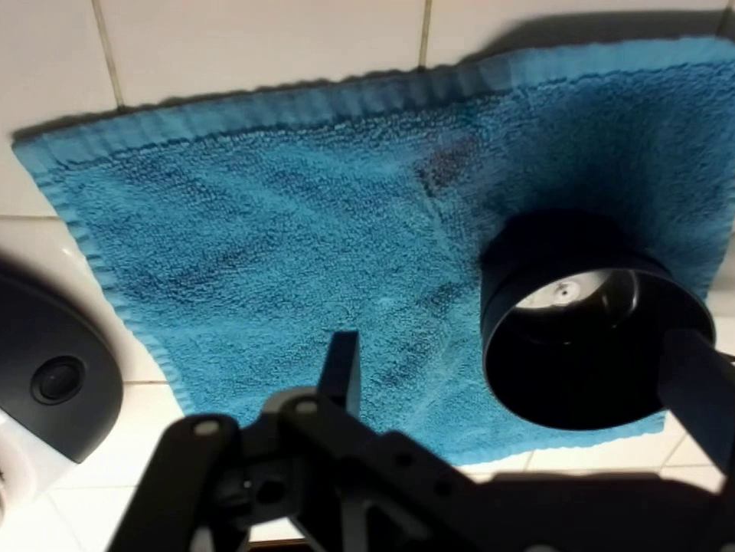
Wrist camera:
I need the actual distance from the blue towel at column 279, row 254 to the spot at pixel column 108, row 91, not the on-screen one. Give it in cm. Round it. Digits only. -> 9
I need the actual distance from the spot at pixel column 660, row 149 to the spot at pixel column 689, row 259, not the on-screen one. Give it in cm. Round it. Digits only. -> 7
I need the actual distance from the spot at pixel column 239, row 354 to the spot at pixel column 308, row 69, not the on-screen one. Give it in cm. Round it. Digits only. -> 16
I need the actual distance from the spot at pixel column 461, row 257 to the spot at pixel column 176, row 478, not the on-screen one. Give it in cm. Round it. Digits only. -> 18
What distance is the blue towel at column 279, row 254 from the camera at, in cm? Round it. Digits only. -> 26
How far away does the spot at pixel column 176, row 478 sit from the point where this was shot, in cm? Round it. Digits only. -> 10
